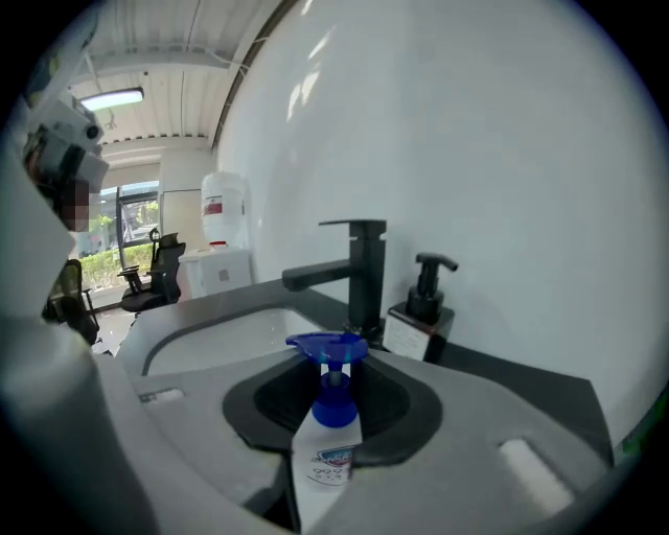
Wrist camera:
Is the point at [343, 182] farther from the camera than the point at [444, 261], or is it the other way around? the point at [343, 182]
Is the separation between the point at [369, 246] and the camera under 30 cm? yes
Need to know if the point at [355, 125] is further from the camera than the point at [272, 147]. no
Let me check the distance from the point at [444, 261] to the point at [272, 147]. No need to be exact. about 73 cm
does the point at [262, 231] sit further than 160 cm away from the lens no
